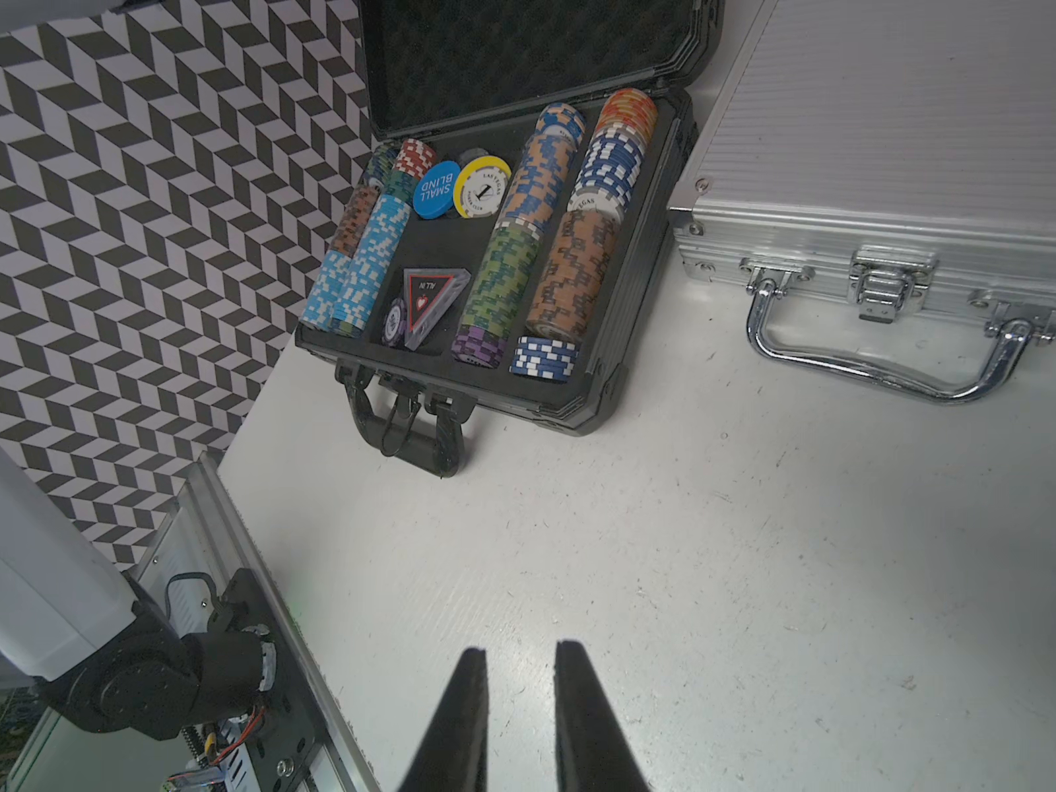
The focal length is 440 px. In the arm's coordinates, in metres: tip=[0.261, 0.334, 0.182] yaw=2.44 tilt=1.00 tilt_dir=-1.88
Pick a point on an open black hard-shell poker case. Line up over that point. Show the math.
Open black hard-shell poker case: pixel (540, 407)
Spot straight below the gripper: (655, 640)
Offset right in the picture ≈ -0.034 m
Offset up in the picture ≈ 0.110 m
Picture right, in the arm's axes = (cos(yaw), sin(yaw)) = (cos(2.44), sin(2.44)) = (-0.764, 0.645)
Picture up, in the arm's axes = (-sin(yaw), cos(yaw)) = (-0.645, -0.764)
Move = offset right × picture right + offset up × picture up = -0.034 × (-0.764, 0.645) + 0.110 × (-0.645, -0.764) = (-0.045, -0.106) m
New position = tip + move = (0.261, 0.334) + (-0.045, -0.106) = (0.216, 0.228) m
Distance to move = √((-0.045)² + (-0.106)²) = 0.115 m
Lined up before the move (within 0.02 m)? 0.115 ≥ 0.02, so no
